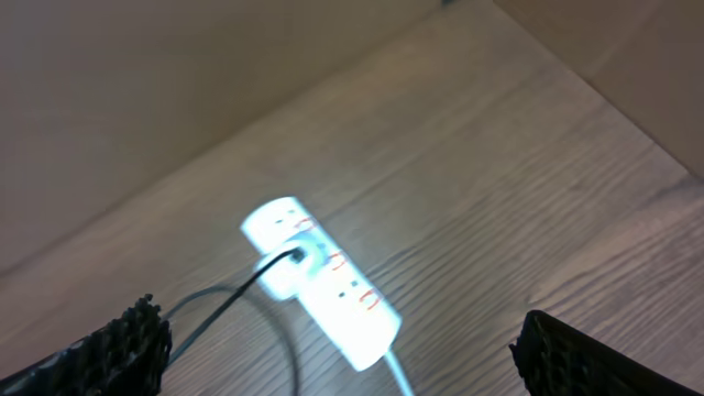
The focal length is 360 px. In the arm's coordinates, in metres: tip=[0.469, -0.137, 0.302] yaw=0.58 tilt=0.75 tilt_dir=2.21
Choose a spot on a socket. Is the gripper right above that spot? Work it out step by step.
Socket: pixel (341, 298)
Spot straight below the gripper: (364, 319)
Error right in the picture ~ -0.023 m
Error up in the picture ~ 0.021 m
Picture right, in the arm's axes = (cos(yaw), sin(yaw)) = (cos(0.58), sin(0.58)) = (0.836, 0.548)
Picture up, in the arm's axes = (-sin(yaw), cos(yaw)) = (-0.548, 0.836)
Move = error right * picture right + error up * picture up = -0.023 * (0.836, 0.548) + 0.021 * (-0.548, 0.836) = (-0.031, 0.005) m
Target = tip + move = (0.469, -0.137) + (-0.031, 0.005) = (0.438, -0.132) m
Length of the move = sqrt((-0.031)**2 + 0.005**2) = 0.031 m
Lined up (within 0.02 m)? 0.031 >= 0.02, so no
